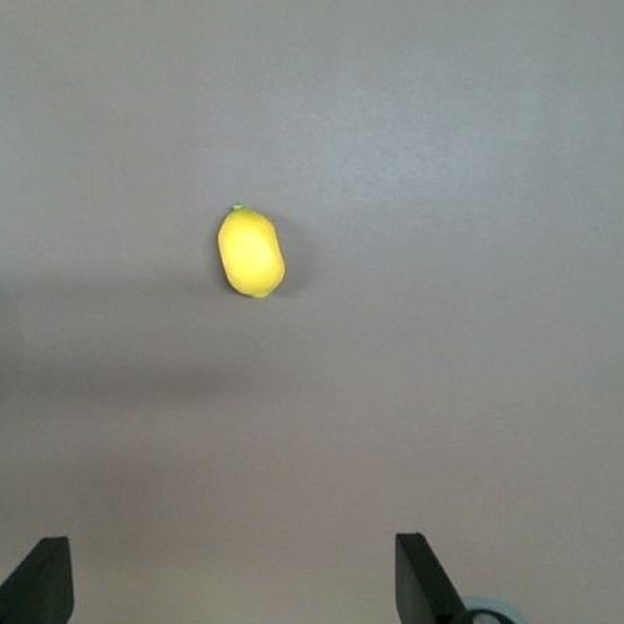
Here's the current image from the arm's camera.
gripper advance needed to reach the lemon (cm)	36.0
